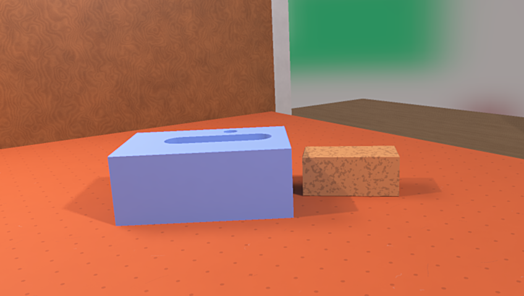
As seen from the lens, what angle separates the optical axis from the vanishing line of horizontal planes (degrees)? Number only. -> 13
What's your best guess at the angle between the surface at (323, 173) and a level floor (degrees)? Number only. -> 90
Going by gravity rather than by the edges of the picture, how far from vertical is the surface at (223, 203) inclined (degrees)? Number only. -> 0
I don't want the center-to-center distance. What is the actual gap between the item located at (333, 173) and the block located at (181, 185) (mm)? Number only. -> 16
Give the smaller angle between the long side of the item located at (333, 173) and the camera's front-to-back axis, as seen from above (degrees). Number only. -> 81
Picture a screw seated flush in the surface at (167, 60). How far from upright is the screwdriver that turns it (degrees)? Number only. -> 90
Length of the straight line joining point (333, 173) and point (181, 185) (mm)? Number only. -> 169
